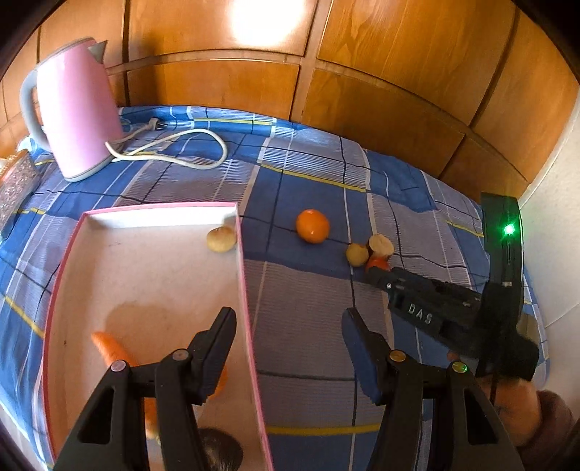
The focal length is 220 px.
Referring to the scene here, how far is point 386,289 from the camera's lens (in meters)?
0.183

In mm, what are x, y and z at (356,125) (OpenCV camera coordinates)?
(138, -255, 380)

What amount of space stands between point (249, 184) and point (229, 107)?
225mm

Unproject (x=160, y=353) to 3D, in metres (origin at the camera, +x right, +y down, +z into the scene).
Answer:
(-0.102, 0.081, 0.144)

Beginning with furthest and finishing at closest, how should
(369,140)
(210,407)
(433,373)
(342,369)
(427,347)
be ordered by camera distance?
(369,140) > (427,347) > (342,369) > (210,407) > (433,373)

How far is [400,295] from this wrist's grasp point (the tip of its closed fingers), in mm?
76

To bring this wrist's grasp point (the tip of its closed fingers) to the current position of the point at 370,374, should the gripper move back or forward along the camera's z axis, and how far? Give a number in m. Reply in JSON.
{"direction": "back", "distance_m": 0.060}

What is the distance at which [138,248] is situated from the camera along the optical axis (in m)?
0.191

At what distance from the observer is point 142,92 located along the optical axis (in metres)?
0.301

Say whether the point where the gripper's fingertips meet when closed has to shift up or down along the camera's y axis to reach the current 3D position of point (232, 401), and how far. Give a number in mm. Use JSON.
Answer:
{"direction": "down", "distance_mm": 77}

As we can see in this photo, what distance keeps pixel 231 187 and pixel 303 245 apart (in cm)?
12.1

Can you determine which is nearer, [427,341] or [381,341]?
[381,341]

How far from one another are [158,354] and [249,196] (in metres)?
0.201

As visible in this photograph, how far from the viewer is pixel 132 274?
6.93 inches

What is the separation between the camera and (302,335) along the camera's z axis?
0.183 meters

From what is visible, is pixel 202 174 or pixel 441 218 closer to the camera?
pixel 202 174

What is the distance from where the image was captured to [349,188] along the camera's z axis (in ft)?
1.052

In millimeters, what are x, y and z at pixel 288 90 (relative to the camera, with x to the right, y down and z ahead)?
(1, -301, 334)

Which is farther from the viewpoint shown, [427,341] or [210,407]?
[427,341]

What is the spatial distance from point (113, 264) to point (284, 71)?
0.400 meters

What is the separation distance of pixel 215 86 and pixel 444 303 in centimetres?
47.1

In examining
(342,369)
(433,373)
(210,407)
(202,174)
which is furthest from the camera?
(202,174)

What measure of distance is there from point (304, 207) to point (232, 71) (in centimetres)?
30.3

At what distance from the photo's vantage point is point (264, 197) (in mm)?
271

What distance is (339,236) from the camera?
26.4 centimetres

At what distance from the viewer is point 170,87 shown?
30.8 cm

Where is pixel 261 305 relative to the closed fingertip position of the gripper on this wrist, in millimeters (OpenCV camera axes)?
(-23, 12, 61)
